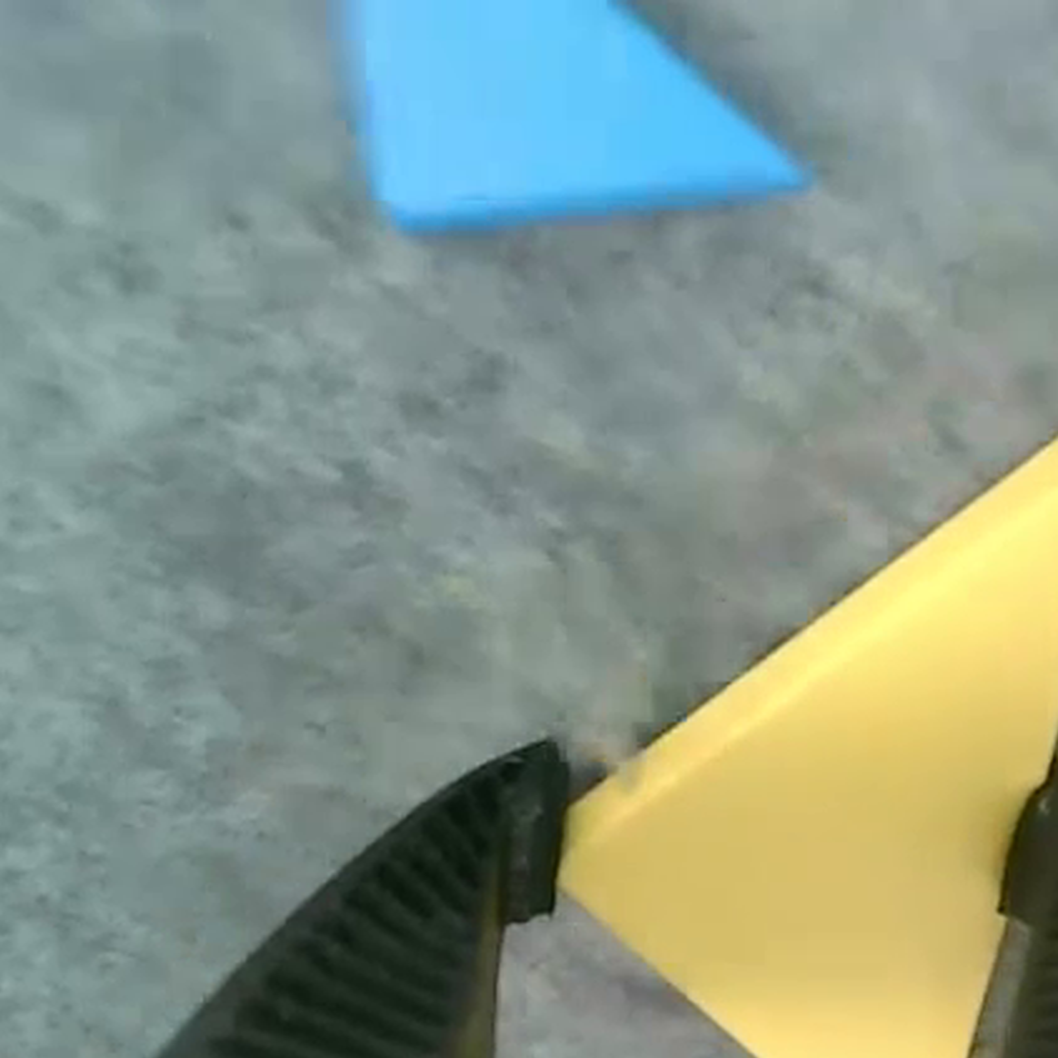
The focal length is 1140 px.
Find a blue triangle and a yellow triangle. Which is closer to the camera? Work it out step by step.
Blue triangle: at (537, 114), depth ≈ 9.5 cm
Yellow triangle: at (851, 838), depth ≈ 12.4 cm
Comparison: 9.5 < 12.4
Answer: blue triangle
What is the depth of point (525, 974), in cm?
14.5
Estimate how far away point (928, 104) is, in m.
0.10
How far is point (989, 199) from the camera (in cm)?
10.6
